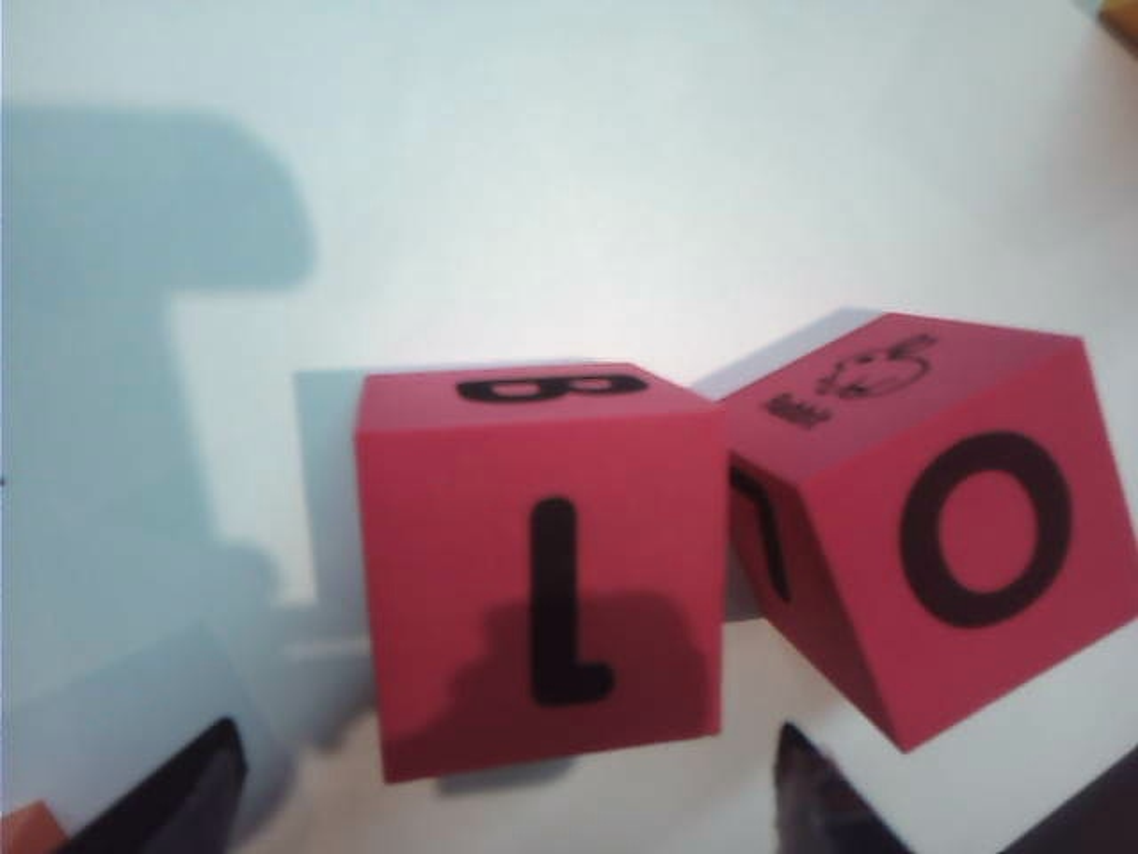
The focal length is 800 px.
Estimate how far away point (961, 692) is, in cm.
12.8
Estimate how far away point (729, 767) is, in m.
0.191
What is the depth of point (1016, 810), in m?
0.213
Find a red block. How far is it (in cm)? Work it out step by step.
Position in the image: (543, 506)
Endpoints: (366, 579), (722, 550)
Apparent size = √((722 - 366)² + (579 - 550)²) = 357 px
Actual size ≈ 5.1 cm
Depth = focal length × actual size / apparent size = 800 × 5.1 / 357 = 11.4 cm
